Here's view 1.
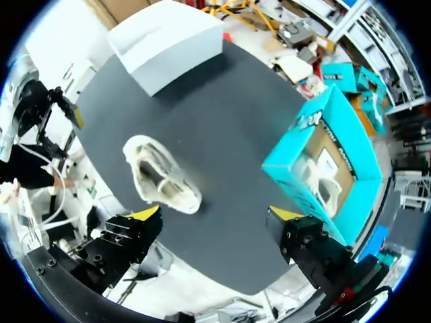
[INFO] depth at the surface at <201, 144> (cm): 38.5
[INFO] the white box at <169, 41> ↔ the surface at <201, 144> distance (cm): 29.6
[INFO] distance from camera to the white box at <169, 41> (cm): 25.2
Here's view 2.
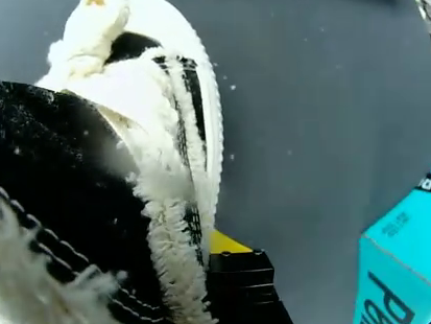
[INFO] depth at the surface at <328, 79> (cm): 18.7
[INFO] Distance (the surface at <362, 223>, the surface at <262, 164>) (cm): 16.3
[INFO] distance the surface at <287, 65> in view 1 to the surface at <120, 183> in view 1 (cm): 149.1
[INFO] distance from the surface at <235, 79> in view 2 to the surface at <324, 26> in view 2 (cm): 11.9
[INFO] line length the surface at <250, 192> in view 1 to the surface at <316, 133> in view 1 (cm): 30.1
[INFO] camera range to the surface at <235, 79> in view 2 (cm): 17.8
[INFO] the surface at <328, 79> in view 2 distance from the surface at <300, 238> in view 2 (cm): 16.3
